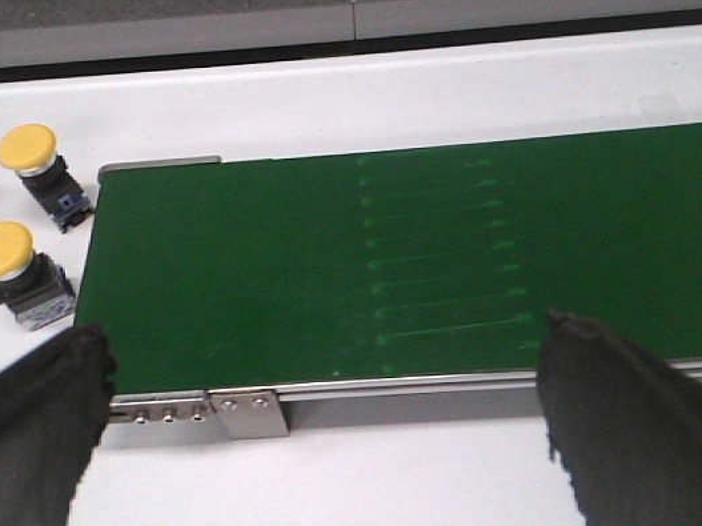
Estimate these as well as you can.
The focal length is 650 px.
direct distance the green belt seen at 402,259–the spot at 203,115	24.5 centimeters
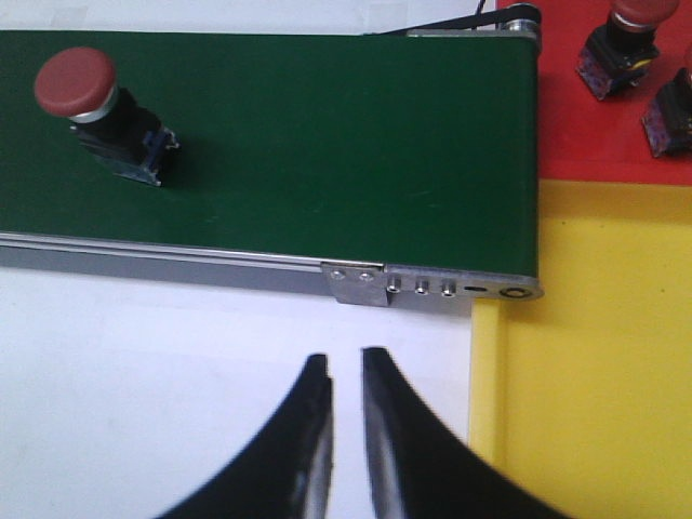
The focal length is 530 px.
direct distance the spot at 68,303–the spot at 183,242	13.0 centimeters
